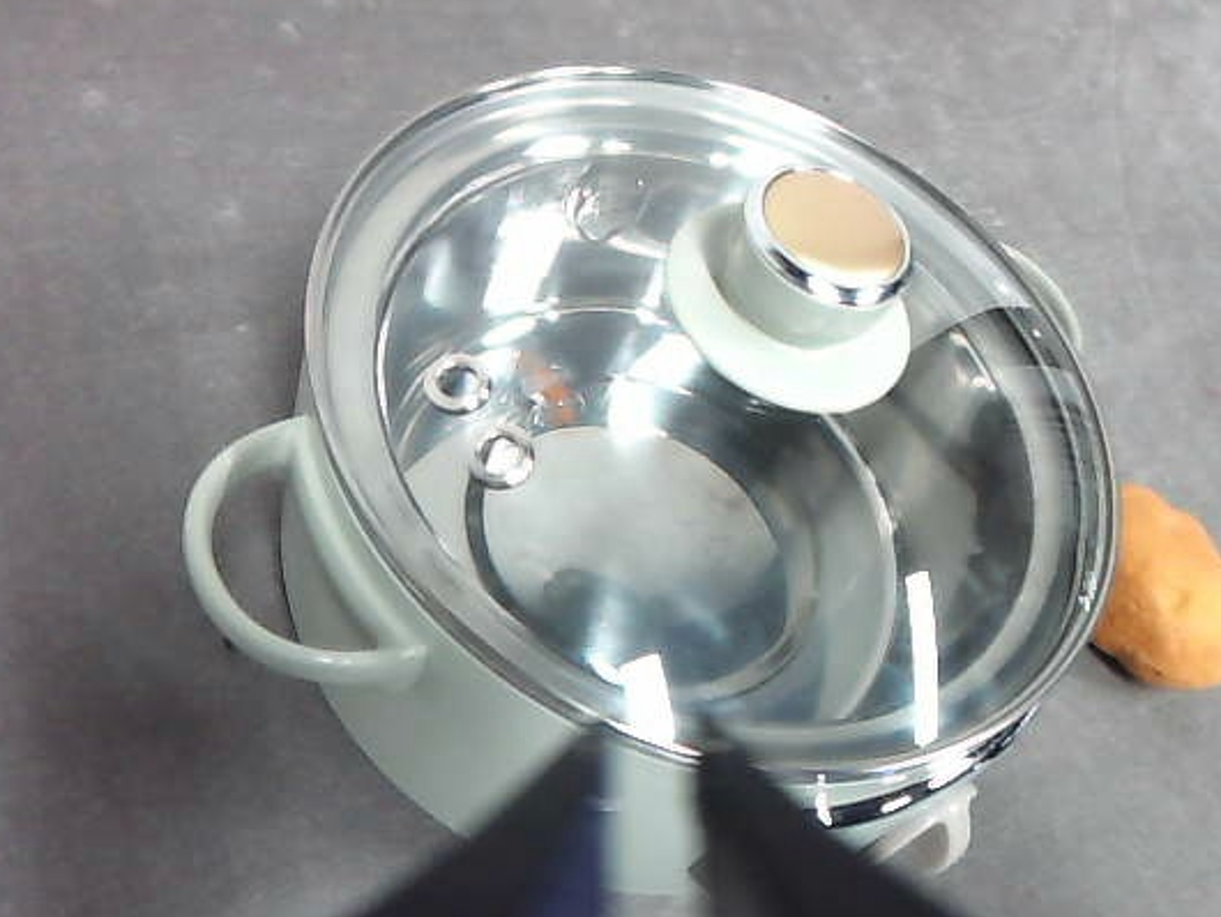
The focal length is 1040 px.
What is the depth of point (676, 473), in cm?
42.7
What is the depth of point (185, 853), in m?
0.32
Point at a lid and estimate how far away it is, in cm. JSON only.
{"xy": [812, 556], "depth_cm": 40.8}
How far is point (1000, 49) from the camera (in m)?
0.70
